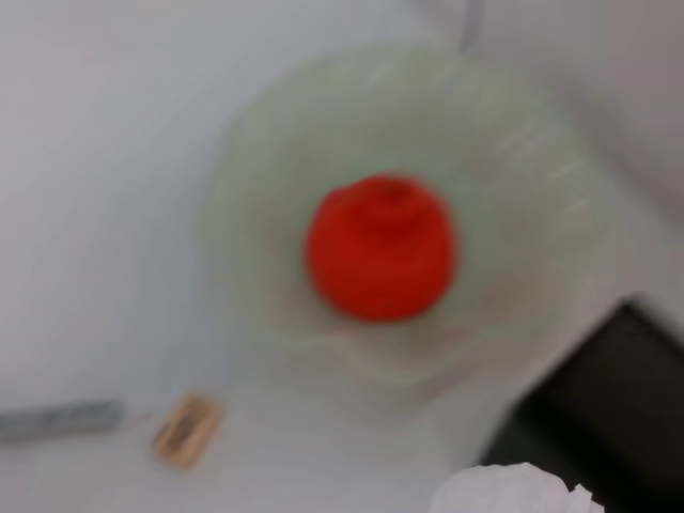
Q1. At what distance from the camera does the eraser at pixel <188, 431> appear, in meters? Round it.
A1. 0.33 m

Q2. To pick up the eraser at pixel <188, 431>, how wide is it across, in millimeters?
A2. 26 mm

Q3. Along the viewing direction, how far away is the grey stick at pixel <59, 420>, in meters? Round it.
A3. 0.34 m

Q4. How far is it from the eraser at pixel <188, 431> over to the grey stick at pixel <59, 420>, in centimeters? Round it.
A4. 7 cm

